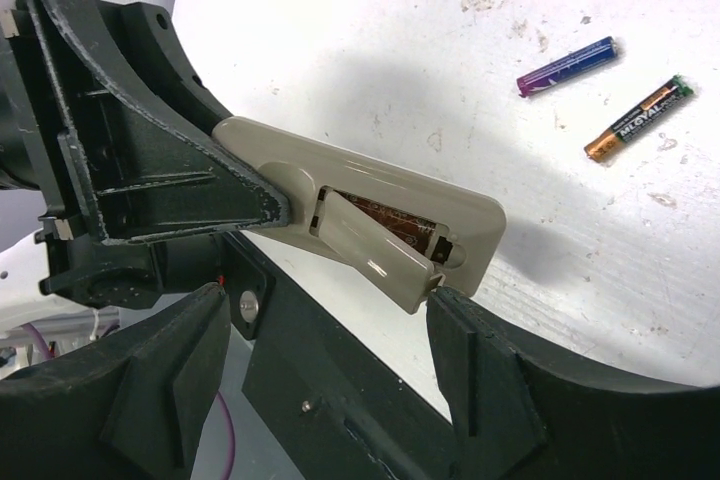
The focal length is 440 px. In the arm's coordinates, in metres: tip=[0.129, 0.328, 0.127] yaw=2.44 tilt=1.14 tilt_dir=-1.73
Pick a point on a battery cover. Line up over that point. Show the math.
Battery cover: pixel (376, 256)
Where the gripper would land: (384, 287)
Gap right in the picture ≈ -0.003 m
Gap up in the picture ≈ 0.012 m
Picture right, in the arm's axes = (cos(yaw), sin(yaw)) = (cos(2.44), sin(2.44)) = (-0.764, 0.645)
Picture up, in the arm's axes = (-sin(yaw), cos(yaw)) = (-0.645, -0.764)
Move = gap right × picture right + gap up × picture up = -0.003 × (-0.764, 0.645) + 0.012 × (-0.645, -0.764) = (-0.005, -0.011) m
Goal = tip + move = (0.129, 0.328) + (-0.005, -0.011) = (0.124, 0.317) m
Length of the move = √((-0.005)² + (-0.011)²) = 0.012 m
Already lined up (within 0.02 m)? 0.012 < 0.02, so yes
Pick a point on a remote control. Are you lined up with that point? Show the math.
Remote control: pixel (266, 161)
Where the gripper would land: (384, 287)
Gap right in the picture ≈ -0.042 m
Gap up in the picture ≈ 0.052 m
Picture right, in the arm's axes = (cos(yaw), sin(yaw)) = (cos(2.44), sin(2.44)) = (-0.764, 0.645)
Picture up, in the arm's axes = (-sin(yaw), cos(yaw)) = (-0.645, -0.764)
Move = gap right × picture right + gap up × picture up = -0.042 × (-0.764, 0.645) + 0.052 × (-0.645, -0.764) = (-0.001, -0.067) m
Goal = tip + move = (0.129, 0.328) + (-0.001, -0.067) = (0.128, 0.261) m
Length of the move = √((-0.001)² + (-0.067)²) = 0.067 m
Lined up (within 0.02 m)? 0.067 ≥ 0.02, so no
